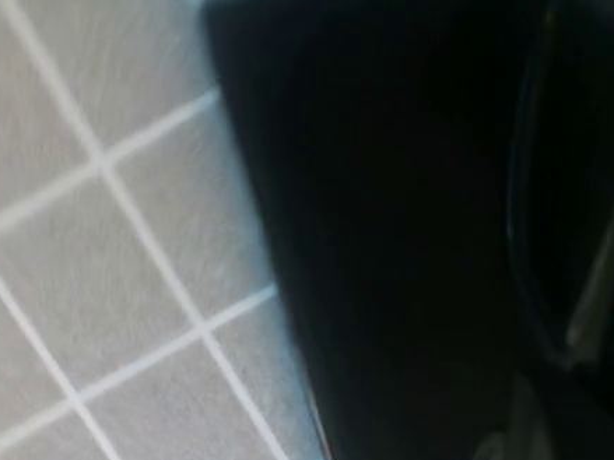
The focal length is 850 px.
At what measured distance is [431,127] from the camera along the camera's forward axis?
0.635 ft

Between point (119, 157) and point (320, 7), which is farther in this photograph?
point (119, 157)

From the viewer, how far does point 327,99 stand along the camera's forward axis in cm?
19.1

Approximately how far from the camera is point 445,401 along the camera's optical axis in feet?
0.688

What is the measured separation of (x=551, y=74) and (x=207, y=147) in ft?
0.269

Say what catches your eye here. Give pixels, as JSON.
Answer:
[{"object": "black-framed glasses", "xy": [537, 175]}]

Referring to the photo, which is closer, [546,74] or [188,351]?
[546,74]

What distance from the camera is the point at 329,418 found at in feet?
0.688

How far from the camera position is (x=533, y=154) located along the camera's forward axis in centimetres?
19.6

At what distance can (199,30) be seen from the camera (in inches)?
8.19

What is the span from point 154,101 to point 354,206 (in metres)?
0.057

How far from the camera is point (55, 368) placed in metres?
0.224

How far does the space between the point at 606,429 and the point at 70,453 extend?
16.7 cm

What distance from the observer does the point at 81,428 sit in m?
0.227

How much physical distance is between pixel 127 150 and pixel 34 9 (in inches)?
1.55

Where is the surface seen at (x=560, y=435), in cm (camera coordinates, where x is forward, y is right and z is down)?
(9.9, 2.9, 2.4)

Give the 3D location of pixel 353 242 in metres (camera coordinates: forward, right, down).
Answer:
(0.200, 0.011, 0.003)
